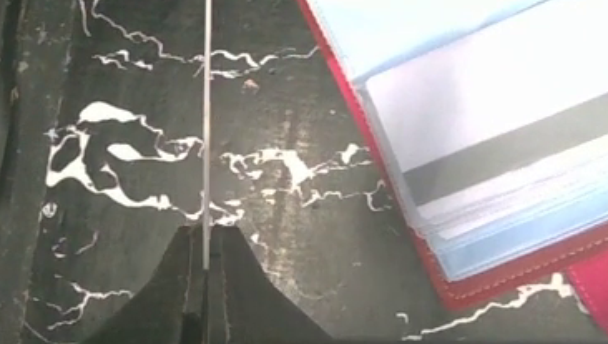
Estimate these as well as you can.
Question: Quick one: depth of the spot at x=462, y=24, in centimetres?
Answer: 25.8

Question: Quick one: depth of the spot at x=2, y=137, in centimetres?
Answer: 31.0

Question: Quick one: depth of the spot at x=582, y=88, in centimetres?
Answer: 24.8

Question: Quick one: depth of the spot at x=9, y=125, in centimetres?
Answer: 30.9

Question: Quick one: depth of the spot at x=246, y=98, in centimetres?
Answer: 28.4

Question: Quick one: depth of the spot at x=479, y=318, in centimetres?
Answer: 26.3

